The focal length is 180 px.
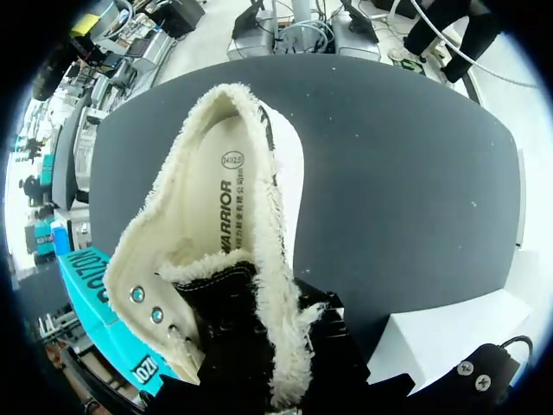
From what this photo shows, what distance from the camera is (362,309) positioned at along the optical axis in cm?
21.5

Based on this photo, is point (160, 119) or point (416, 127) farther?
point (160, 119)

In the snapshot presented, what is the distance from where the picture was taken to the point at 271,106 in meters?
0.213

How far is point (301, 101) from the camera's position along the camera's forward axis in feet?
0.676

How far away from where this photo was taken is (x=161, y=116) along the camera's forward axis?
249 millimetres

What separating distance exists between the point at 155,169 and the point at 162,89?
17.3 centimetres

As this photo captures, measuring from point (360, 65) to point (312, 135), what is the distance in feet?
0.484

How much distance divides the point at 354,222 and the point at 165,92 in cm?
39.9

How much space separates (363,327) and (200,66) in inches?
68.18

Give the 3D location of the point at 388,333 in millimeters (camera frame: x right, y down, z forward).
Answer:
(163, 183, 196)

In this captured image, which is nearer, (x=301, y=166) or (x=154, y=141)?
(x=301, y=166)

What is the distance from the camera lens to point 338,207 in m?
0.211

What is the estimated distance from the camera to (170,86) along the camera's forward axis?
9.53 inches

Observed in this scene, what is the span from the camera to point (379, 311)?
0.210 meters

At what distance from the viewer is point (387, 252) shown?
0.203 m

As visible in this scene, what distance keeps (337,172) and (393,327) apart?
0.236m

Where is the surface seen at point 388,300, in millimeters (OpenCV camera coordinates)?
(154, 126, 207)

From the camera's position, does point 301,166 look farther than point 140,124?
No

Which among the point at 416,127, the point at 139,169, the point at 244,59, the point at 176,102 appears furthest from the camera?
the point at 139,169

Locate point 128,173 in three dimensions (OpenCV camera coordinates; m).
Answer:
(-0.317, -0.081, 0.274)

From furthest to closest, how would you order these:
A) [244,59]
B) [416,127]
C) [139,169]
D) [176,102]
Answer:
[139,169] → [176,102] → [244,59] → [416,127]

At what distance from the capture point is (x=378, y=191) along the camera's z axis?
0.200 metres

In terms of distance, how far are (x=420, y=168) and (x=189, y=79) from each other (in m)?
0.396
